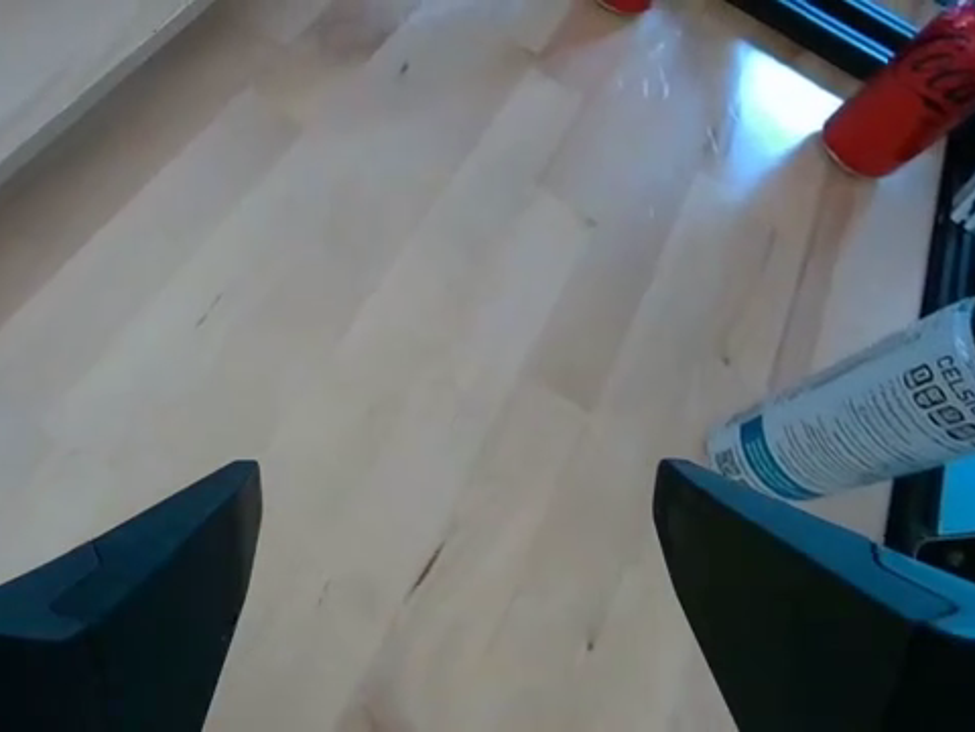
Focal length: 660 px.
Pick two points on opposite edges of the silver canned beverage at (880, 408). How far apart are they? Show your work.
Real size ~ 5.5 cm
Edges: (863, 353), (902, 475)
Apparent size = sqrt((902 - 863)**2 + (475 - 353)**2) = 128 px
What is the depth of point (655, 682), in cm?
31.9
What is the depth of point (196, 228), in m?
0.362
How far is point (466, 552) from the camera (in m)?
0.325
